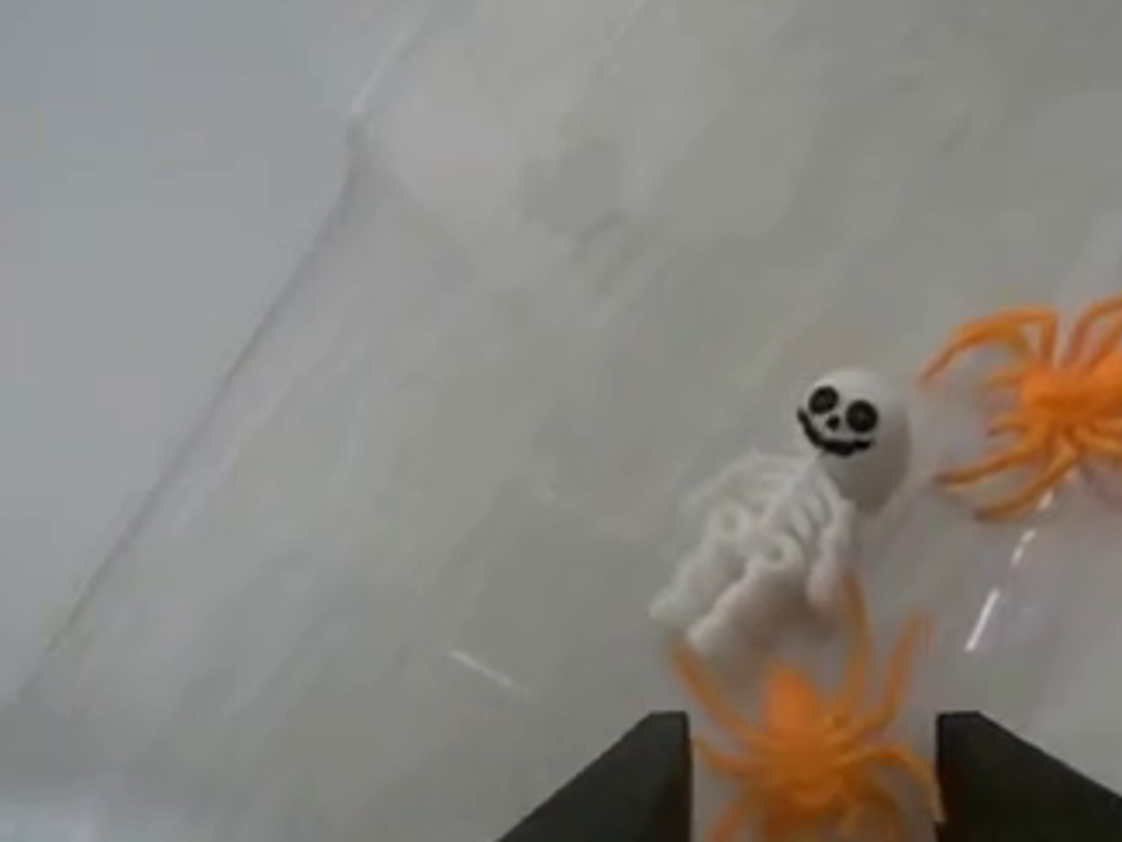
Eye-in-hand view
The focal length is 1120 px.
Q1. Figure out the length of the tiny white skeleton. Measure in inches. Return JSON.
A1. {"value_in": 1.3}

Q2. In this picture, how far from the camera is the small orange spider in inches? Return JSON.
A2. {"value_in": 4.5}

Q3. The tiny white skeleton is how far from the camera in inches? Return JSON.
A3. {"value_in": 4.5}

